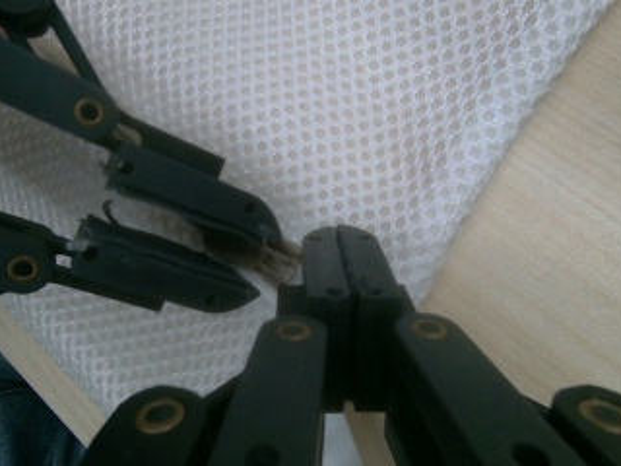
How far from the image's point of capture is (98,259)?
0.081 metres

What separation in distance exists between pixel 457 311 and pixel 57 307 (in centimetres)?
11.6

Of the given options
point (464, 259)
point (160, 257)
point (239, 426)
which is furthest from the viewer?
point (464, 259)

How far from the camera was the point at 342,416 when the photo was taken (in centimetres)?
10.0

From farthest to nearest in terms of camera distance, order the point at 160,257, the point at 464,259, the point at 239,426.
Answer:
the point at 464,259, the point at 160,257, the point at 239,426

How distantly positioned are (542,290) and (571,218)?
0.019 metres

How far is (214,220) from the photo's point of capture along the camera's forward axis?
97 mm

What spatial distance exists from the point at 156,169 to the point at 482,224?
0.080m

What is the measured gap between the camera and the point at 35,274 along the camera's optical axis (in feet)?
0.255

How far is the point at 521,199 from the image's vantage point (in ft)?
0.352

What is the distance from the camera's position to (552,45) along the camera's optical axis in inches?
4.13

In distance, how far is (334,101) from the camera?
0.383 ft

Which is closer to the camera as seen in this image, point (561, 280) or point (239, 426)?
point (239, 426)

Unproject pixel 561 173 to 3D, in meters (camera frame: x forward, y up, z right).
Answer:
(0.106, 0.015, 0.062)

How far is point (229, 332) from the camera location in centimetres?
11.4

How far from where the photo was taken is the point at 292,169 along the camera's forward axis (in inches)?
4.60

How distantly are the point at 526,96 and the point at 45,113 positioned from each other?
0.108 metres

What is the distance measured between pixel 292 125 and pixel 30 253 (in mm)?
72

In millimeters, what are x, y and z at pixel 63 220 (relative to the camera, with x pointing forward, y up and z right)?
(132, 4, -79)

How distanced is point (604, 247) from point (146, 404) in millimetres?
106

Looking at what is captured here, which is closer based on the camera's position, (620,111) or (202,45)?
(620,111)

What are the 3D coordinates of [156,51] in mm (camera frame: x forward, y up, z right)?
(130, 57, -48)
